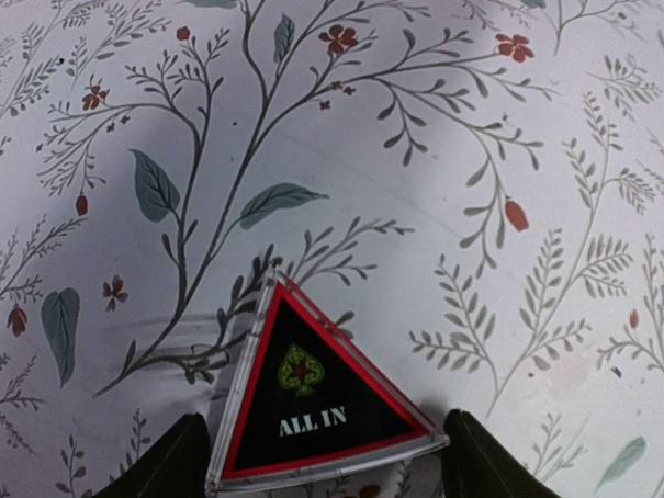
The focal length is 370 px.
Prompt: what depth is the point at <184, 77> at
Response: Roughly 12.9 centimeters from the viewpoint.

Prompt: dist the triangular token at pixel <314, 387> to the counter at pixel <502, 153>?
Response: Around 9.8 centimeters.

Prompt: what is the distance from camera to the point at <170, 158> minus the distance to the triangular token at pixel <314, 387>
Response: Roughly 2.4 centimeters farther from the camera.

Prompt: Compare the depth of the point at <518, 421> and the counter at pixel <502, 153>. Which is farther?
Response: The counter at pixel <502, 153> is further away.

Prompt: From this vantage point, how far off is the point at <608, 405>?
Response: It's 9.6 centimeters away.

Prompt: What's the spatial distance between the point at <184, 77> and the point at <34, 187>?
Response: I get 7.8 centimeters.

